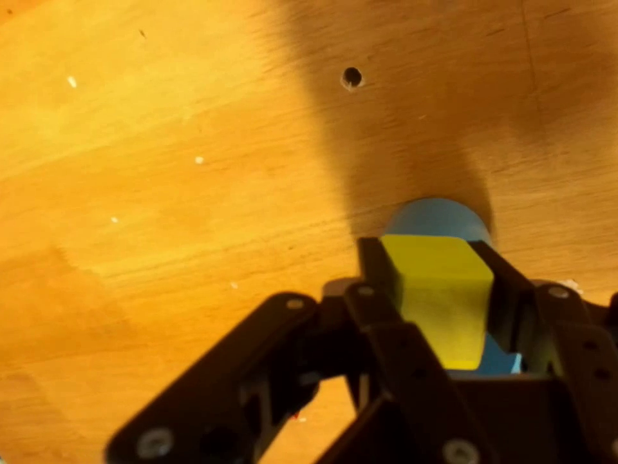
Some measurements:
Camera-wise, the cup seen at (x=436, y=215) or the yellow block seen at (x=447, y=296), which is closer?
yellow block
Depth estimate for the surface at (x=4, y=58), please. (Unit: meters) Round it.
0.30
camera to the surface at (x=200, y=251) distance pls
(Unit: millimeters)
325
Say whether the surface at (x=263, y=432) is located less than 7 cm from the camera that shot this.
No.
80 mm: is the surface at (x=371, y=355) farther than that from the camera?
Yes.
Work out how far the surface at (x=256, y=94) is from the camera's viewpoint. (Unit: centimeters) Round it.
26
